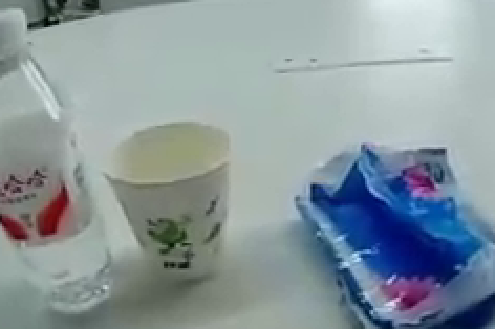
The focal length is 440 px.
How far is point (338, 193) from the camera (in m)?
0.301
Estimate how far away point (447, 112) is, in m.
0.468
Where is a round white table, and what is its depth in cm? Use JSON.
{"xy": [282, 72], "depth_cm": 56.0}
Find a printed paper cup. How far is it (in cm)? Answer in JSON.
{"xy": [175, 198], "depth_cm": 22.6}
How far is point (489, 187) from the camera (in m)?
0.351
